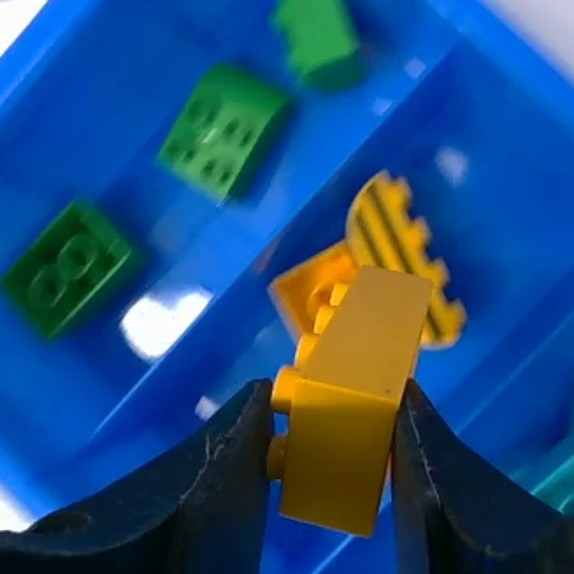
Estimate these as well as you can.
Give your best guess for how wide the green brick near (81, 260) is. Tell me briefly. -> Width-wise, the green brick near (81, 260) comes in at 34 mm.
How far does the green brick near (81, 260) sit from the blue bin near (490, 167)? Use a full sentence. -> The straight-line distance between the blue bin near (490, 167) and the green brick near (81, 260) is 159 mm.
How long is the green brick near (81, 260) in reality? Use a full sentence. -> Judging from the image, the green brick near (81, 260) is about 48 mm long.
